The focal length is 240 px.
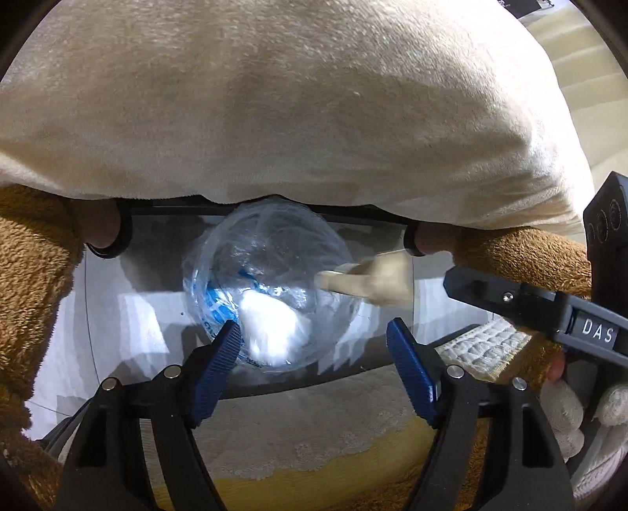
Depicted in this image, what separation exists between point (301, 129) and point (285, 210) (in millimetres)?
273

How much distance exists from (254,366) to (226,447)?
0.410ft

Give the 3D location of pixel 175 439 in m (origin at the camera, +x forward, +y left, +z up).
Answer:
(0.045, 0.038, -0.048)

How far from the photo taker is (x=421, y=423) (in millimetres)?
244

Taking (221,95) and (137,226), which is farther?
(137,226)

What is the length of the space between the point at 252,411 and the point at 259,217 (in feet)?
0.982

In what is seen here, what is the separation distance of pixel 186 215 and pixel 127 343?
0.928 ft

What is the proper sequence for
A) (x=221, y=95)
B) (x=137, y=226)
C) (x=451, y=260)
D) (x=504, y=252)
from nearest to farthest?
1. (x=221, y=95)
2. (x=504, y=252)
3. (x=137, y=226)
4. (x=451, y=260)

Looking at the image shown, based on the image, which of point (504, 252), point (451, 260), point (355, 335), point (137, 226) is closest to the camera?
point (504, 252)

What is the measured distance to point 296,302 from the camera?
449mm

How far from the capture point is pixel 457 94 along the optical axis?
2.65 inches

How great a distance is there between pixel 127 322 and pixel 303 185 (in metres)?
0.445

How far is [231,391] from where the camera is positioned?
1.352ft

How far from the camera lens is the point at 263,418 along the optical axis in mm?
283

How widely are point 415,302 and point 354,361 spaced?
9.42 inches

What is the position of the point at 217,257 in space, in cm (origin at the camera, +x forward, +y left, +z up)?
(40.0, 17.1, 0.9)

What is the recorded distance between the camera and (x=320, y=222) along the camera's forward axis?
35.6 centimetres

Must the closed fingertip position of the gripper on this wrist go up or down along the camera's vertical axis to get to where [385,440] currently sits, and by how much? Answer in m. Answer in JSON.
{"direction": "down", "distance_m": 0.181}

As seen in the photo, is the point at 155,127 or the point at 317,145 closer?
the point at 155,127

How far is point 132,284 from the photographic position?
0.364 meters

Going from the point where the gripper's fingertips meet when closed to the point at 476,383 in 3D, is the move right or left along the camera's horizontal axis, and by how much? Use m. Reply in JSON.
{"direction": "right", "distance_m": 0.057}

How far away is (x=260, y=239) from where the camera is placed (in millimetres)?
433

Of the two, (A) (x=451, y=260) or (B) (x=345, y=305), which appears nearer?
(B) (x=345, y=305)

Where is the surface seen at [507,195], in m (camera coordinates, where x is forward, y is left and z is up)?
(0.156, -0.167, 0.058)

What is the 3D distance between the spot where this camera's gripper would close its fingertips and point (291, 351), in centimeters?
26.5

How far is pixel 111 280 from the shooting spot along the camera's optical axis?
13.65 inches

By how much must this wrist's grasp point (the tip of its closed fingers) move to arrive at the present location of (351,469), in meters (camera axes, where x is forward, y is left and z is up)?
(0.057, -0.039, -0.186)
